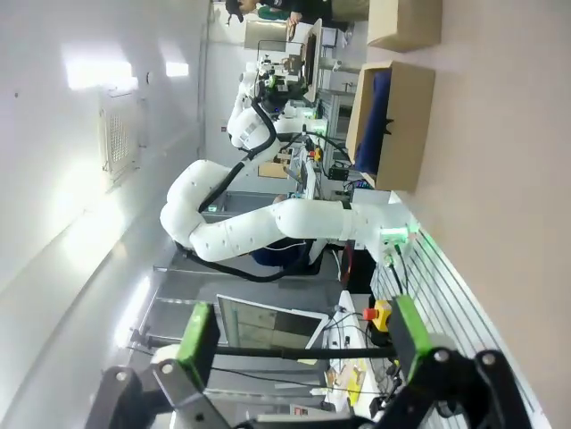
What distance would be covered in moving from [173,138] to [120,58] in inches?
65.27

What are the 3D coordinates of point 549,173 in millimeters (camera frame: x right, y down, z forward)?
(275, -48, 251)

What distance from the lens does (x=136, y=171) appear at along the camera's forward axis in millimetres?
3081

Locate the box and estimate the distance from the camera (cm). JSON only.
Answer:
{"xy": [406, 117], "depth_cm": 52.7}

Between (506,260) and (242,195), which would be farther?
(242,195)

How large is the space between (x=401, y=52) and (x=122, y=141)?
282.2 centimetres

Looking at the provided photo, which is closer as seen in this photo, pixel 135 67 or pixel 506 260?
pixel 506 260

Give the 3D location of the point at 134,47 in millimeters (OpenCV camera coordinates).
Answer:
(-1559, -1767, 2709)

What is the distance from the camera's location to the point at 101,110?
230.7 cm

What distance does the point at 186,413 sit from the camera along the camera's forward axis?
7.7 cm

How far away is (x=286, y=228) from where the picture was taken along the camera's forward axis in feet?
2.791

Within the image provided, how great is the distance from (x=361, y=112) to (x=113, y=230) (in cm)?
266.2

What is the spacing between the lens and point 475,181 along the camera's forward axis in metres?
0.392

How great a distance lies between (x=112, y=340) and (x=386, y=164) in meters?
2.984

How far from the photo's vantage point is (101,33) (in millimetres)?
2101

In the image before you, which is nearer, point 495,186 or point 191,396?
point 191,396

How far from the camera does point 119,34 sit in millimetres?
2379

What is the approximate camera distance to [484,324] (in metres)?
0.511
